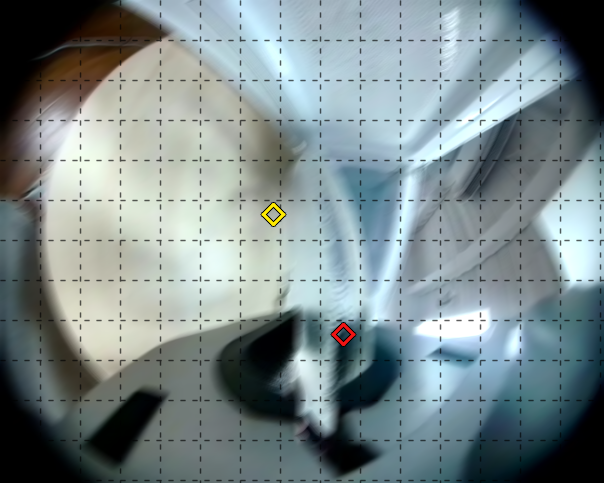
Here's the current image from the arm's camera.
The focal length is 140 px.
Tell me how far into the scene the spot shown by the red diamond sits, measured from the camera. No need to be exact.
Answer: approximately 0.05 meters
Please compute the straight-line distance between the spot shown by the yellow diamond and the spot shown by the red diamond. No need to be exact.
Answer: approximately 0.21 meters
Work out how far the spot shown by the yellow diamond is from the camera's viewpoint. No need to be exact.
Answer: approximately 0.23 meters
